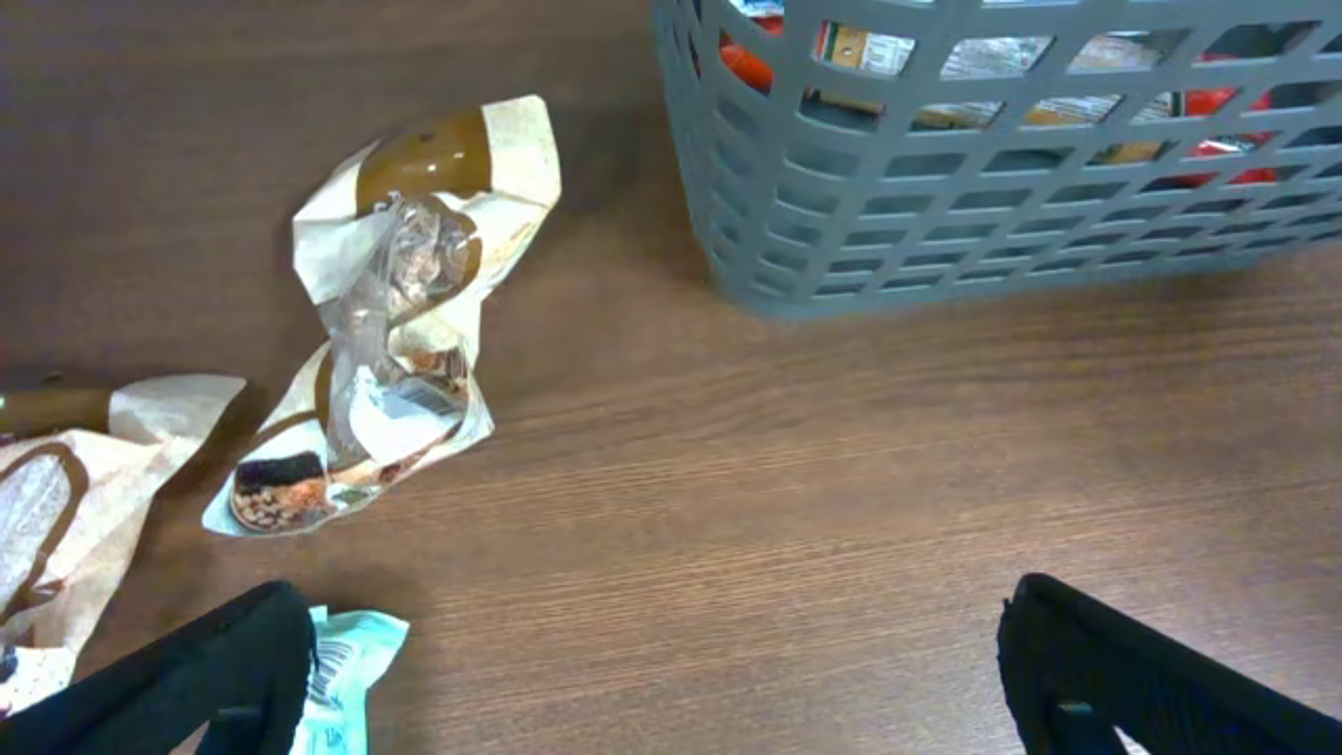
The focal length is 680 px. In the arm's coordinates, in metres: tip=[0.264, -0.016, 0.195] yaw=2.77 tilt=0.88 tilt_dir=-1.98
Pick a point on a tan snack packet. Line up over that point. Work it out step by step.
Tan snack packet: at (416, 227)
Spot straight below the gripper: (645, 661)
Gap right in the picture ≈ -0.105 m
Gap up in the picture ≈ 0.174 m
Picture right, in the arm's axes = (cos(yaw), sin(yaw)) = (cos(2.77), sin(2.77)) = (-0.932, 0.363)
Picture up, in the arm's axes = (-sin(yaw), cos(yaw)) = (-0.363, -0.932)
Move = gap right × picture right + gap up × picture up = -0.105 × (-0.932, 0.363) + 0.174 × (-0.363, -0.932) = (0.035, -0.200) m
Target = tip + move = (0.264, -0.016) + (0.035, -0.200) = (0.299, -0.216) m
Distance to move = √(0.035² + (-0.200)²) = 0.203 m
Lined up before moving (within 0.02 m)? 0.203 ≥ 0.02, so no
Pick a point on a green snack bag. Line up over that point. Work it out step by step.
Green snack bag: at (361, 636)
Spot straight below the gripper: (645, 661)
Gap right in the picture ≈ -0.109 m
Gap up in the picture ≈ 0.007 m
Picture right, in the arm's axes = (cos(yaw), sin(yaw)) = (cos(2.77), sin(2.77)) = (-0.932, 0.363)
Picture up, in the arm's axes = (-sin(yaw), cos(yaw)) = (-0.363, -0.932)
Move = gap right × picture right + gap up × picture up = -0.109 × (-0.932, 0.363) + 0.007 × (-0.363, -0.932) = (0.099, -0.046) m
Target = tip + move = (0.264, -0.016) + (0.099, -0.046) = (0.363, -0.062) m
Distance to move = √(0.099² + (-0.046)²) = 0.109 m
Lined up before moving (within 0.02 m)? 0.109 ≥ 0.02, so no
